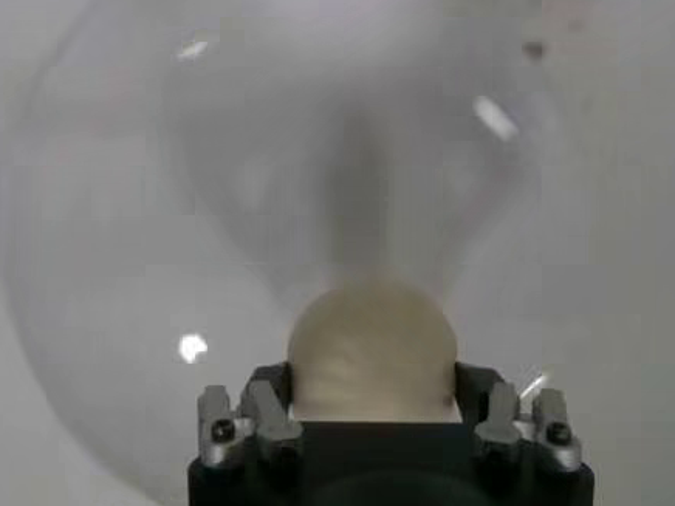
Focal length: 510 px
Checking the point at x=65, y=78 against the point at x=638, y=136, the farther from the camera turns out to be the point at x=638, y=136.
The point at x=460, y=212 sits 30.6 centimeters from the camera.
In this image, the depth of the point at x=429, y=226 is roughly 30.5 centimeters.
